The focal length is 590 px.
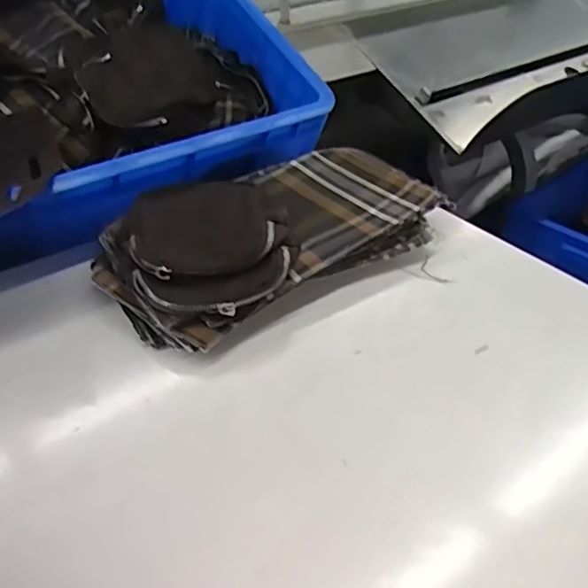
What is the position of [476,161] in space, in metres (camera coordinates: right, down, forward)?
(0.413, -0.299, 1.335)

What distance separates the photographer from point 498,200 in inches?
50.95

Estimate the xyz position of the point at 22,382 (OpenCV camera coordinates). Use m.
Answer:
(-0.197, 0.064, 0.429)

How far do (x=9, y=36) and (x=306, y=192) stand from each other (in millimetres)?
431

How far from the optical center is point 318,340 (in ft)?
1.497

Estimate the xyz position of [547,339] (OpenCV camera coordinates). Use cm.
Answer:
(19.3, 3.5, 45.0)

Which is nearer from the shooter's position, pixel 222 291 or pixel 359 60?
pixel 222 291

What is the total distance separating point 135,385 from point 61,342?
8.3 centimetres

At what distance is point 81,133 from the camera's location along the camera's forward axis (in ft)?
2.033

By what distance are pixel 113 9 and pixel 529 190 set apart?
841 mm

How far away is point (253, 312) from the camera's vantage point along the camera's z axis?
46.0 cm

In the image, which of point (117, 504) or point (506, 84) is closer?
point (117, 504)

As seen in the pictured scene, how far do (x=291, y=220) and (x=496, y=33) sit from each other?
952mm

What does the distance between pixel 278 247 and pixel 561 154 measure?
1045 mm

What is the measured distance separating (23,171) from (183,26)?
1.120 feet

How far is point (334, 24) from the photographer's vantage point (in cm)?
110.6

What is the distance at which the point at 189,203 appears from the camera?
523 mm

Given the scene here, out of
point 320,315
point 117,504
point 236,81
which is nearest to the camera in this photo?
point 117,504

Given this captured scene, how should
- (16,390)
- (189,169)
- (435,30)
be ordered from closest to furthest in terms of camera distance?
(16,390) < (189,169) < (435,30)

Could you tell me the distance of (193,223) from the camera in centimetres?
49.2

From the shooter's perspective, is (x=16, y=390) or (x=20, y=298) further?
(x=20, y=298)

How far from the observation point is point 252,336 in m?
0.455

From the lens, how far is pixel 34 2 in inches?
28.44
